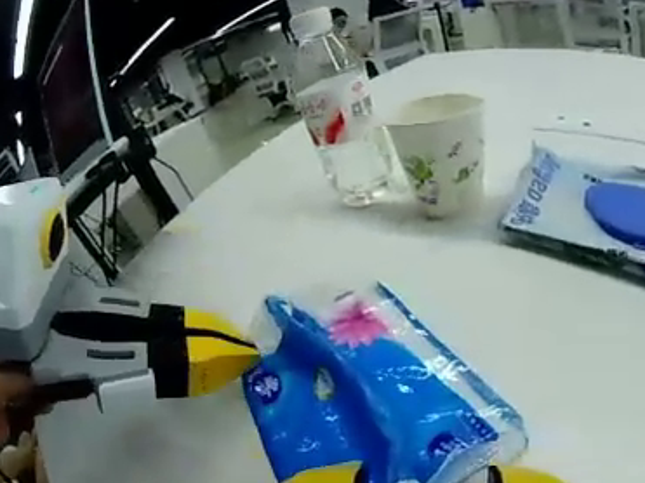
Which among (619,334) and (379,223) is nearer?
(619,334)

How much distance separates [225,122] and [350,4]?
8.299 ft

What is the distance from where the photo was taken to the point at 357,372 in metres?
0.15

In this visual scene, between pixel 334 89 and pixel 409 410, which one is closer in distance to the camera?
pixel 409 410

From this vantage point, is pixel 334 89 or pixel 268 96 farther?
pixel 268 96

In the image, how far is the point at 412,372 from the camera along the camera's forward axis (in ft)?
0.53

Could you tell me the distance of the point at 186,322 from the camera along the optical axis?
199mm

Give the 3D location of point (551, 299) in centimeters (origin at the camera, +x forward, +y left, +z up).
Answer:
(17.0, -12.4, -2.9)

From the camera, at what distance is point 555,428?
0.12 m

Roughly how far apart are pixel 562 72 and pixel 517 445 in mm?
659

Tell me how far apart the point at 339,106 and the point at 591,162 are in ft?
0.69

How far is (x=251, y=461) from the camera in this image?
6.67 inches

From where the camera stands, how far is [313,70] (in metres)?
0.27

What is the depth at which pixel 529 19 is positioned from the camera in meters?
1.38

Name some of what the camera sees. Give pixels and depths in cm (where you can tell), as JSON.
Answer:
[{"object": "clear water bottle", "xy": [338, 117]}, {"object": "paper cup", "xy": [435, 152], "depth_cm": 23.1}, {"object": "blue tissue pack", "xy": [372, 395], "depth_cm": 14.4}]

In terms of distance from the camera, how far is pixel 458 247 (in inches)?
9.21

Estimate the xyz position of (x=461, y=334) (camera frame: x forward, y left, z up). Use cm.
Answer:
(17.8, -7.3, -4.9)

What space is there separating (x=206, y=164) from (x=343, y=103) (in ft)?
6.03
